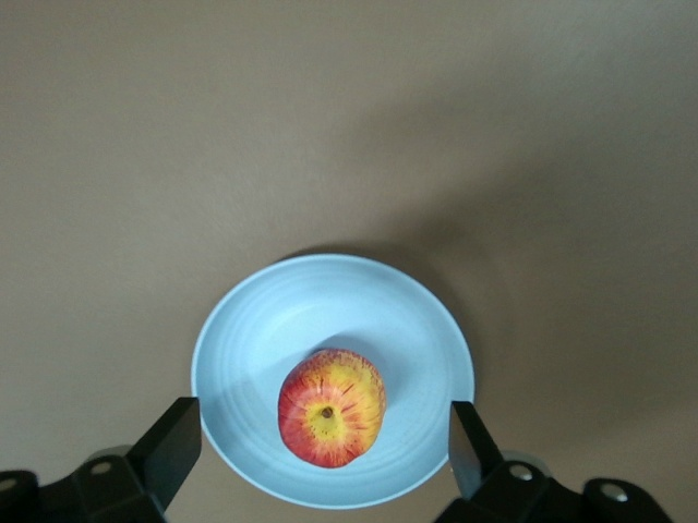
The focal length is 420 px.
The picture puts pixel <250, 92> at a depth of 27.5 centimetres.
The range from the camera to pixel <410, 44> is 26.4 centimetres.
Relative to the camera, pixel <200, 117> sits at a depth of 28.0 centimetres.
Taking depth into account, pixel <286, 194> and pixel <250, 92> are 7.0 centimetres apart.
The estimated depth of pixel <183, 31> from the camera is 26.8 centimetres.
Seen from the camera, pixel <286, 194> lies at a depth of 29.0 centimetres.
